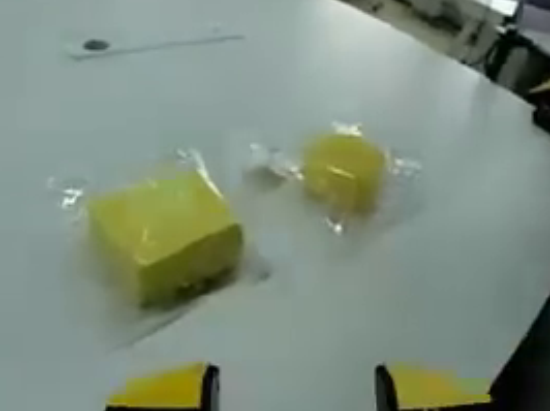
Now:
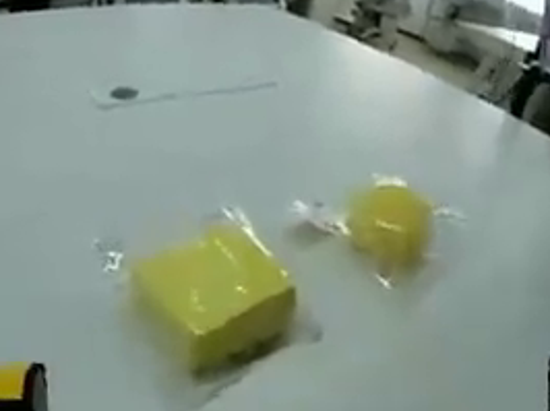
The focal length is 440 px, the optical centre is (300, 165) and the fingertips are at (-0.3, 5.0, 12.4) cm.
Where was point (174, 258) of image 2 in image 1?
[128, 197]
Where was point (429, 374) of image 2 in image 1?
[373, 316]
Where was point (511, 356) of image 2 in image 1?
[460, 302]
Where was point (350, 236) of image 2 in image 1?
[304, 181]
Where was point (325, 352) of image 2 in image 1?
[273, 289]
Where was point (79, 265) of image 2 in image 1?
[40, 207]
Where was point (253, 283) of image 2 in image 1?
[200, 220]
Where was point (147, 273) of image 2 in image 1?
[102, 210]
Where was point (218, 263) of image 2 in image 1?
[169, 201]
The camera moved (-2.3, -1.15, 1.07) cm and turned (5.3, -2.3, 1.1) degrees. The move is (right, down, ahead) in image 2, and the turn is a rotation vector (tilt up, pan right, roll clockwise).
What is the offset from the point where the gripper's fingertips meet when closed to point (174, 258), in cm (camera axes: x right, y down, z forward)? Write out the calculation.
In image 1: (128, 197)
Lens distortion: too large to triangulate
Depth ≈ 27.0 cm
Right of the camera ≈ -8.1 cm
Down from the camera ≈ 6.0 cm
From the fingertips = (right, down, depth) - fingertips = (-8.1, 6.0, 27.0) - (-0.3, 5.0, 12.4) = (-7.8, 1.0, 14.6) cm
Would the fingertips close on that exact spot? no
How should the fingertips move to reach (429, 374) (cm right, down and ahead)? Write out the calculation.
In image 1: (373, 316)
Lens distortion: too large to triangulate
Depth ≈ 27.2 cm
Right of the camera ≈ 9.0 cm
Down from the camera ≈ 14.7 cm
From the fingertips = (right, down, depth) - fingertips = (9.0, 14.7, 27.2) - (-0.3, 5.0, 12.4) = (9.3, 9.7, 14.8) cm
Would the fingertips close on that exact spot? no
